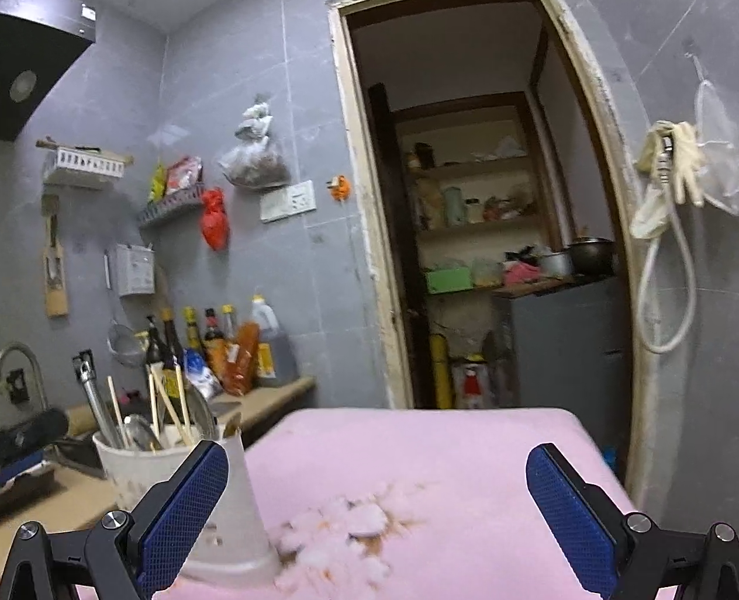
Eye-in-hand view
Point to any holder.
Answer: <183, 493>
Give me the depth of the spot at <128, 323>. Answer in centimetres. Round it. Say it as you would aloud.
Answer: ninety-four centimetres
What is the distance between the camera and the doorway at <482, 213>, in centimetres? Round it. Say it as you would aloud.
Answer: two hundred nine centimetres
